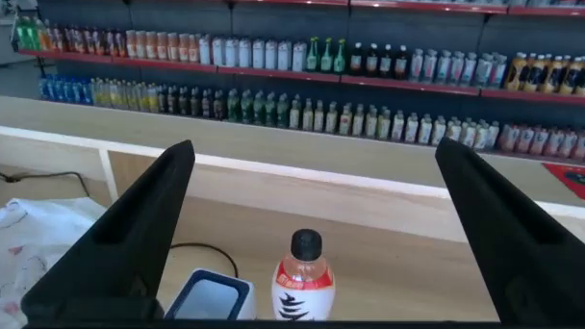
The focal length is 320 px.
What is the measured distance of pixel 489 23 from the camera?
171.8 centimetres

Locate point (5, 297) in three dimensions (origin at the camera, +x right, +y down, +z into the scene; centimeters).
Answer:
(-36.9, 17.1, 40.8)

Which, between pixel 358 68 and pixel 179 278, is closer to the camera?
pixel 179 278

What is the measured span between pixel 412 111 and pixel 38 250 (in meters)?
1.94

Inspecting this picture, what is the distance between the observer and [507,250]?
3.31 inches

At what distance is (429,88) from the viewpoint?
171.2 cm

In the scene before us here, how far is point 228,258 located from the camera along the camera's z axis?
49.6cm

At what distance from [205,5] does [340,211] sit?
1980 mm

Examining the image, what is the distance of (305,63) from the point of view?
1.90 metres

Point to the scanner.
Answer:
[211, 296]

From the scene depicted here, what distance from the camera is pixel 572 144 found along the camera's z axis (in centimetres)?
173.9

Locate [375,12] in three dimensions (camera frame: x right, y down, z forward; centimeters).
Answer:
(48.8, -89.5, 183.8)

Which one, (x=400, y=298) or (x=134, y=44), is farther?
(x=134, y=44)

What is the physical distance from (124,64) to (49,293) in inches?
102.77

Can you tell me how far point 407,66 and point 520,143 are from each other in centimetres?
78.6

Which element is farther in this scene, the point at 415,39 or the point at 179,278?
the point at 415,39

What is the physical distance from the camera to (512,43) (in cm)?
174.2

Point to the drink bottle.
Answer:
[302, 278]

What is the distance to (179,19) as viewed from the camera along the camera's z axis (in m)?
2.14

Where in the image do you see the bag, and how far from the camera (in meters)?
[26, 240], 0.423 meters
